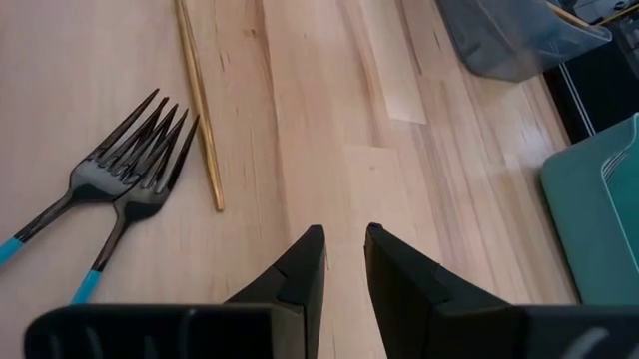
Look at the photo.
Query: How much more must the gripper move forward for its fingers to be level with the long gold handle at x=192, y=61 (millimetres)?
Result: 97 mm
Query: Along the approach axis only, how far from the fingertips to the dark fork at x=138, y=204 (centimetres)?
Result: 3.3 cm
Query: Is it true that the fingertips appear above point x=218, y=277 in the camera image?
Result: yes
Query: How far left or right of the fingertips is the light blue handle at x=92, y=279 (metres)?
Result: left 0.097 m
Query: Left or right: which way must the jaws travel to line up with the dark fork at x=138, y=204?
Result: left
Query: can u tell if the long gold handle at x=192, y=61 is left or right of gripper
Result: left
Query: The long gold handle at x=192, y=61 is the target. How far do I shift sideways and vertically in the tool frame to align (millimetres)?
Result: left 82 mm; up 55 mm
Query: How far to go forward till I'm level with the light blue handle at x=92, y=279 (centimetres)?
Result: 0.6 cm
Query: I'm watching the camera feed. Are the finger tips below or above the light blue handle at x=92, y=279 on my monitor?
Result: above
